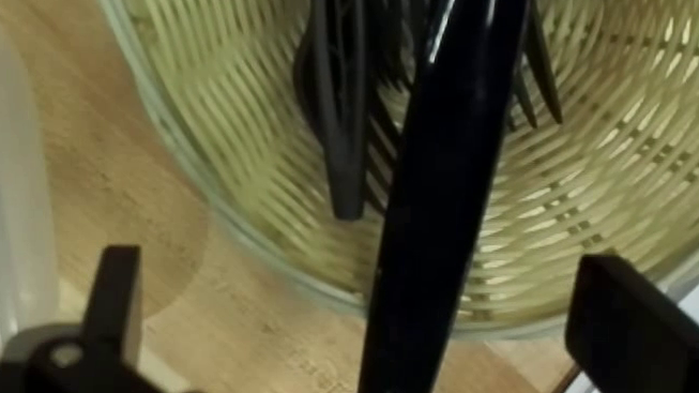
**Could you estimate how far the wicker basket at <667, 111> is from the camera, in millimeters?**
I'd estimate 213 millimeters.

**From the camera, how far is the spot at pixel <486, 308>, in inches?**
8 inches from the camera.

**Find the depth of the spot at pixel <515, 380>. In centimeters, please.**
Looks like 27 centimeters.

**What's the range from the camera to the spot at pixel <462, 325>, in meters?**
About 0.20 meters.

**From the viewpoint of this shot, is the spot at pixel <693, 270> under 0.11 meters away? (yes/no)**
no

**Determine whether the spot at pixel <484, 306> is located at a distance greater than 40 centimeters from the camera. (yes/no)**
no

